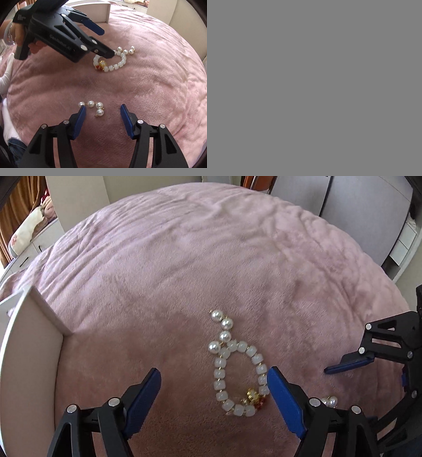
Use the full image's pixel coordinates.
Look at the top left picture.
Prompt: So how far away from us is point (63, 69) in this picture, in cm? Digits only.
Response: 16.1

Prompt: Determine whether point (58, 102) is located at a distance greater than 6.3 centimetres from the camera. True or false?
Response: True.

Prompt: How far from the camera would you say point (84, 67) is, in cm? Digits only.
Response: 16.0

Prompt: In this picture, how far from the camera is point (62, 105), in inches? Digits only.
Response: 5.1

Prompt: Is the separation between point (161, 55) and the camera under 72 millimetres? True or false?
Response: False.

